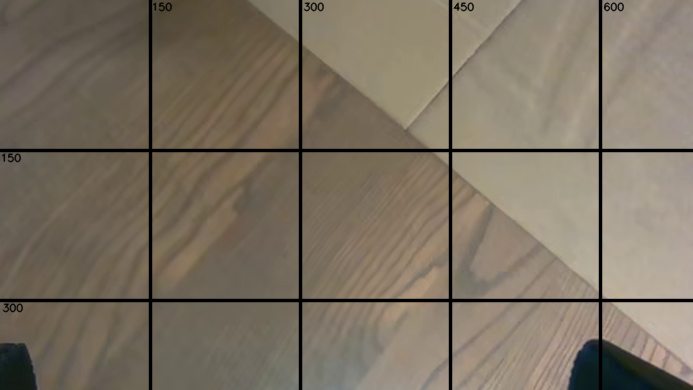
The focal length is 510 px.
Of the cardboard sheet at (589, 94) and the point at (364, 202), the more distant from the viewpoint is the point at (364, 202).
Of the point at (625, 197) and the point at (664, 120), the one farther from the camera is the point at (625, 197).
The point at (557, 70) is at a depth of 34.2 centimeters.
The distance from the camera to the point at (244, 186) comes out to 47.5 centimeters.
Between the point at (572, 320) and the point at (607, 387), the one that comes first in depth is the point at (607, 387).
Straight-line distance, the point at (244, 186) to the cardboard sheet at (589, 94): 29.2 centimeters.
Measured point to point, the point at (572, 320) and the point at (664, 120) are 25.7 centimeters apart.
